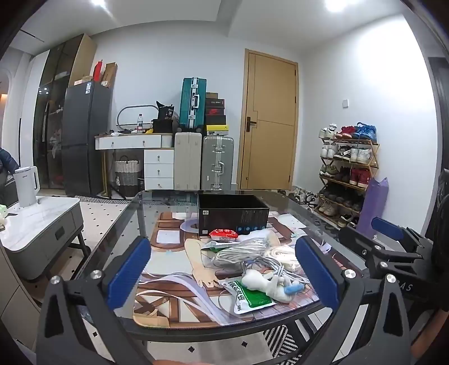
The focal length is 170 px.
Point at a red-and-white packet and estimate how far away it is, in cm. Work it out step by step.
Position in the image: (224, 234)
Opposite edges: (209, 234), (238, 235)
Apparent size = sqrt((238 - 209)^2 + (235 - 234)^2) = 29 px
Physical size ≈ 6.3 cm
Distance = focal length * physical size / apparent size = 170 * 6.3 / 29 = 36.9 cm
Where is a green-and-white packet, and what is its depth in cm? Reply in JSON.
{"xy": [250, 299], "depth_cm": 21.0}
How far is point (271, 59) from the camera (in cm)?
209.0
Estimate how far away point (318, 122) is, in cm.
203.5
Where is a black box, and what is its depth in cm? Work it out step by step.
Position in the image: (233, 213)
Opposite edges: (197, 215), (269, 211)
Apparent size = sqrt((269 - 197)^2 + (215 - 211)^2) = 72 px
Physical size ≈ 17.7 cm
Distance = focal length * physical size / apparent size = 170 * 17.7 / 72 = 41.8 cm
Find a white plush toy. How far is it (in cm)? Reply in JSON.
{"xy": [267, 283], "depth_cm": 22.6}
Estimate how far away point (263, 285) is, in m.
0.226
